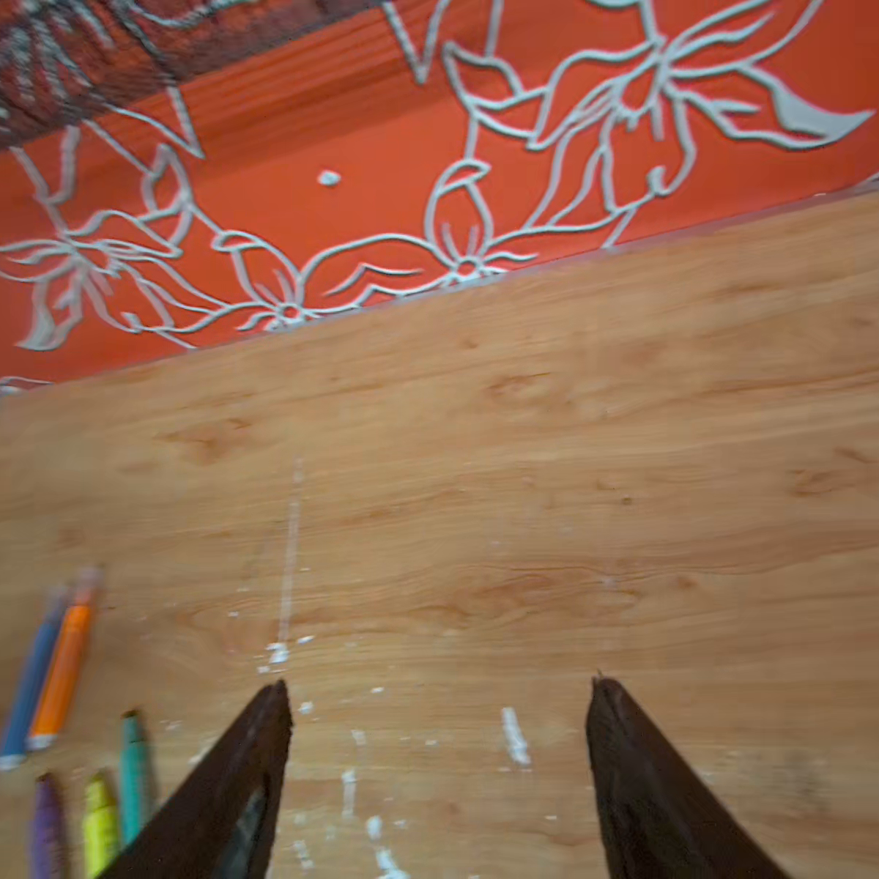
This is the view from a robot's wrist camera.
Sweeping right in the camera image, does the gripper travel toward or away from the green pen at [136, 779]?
Away from.
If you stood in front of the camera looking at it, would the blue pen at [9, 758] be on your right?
Yes.
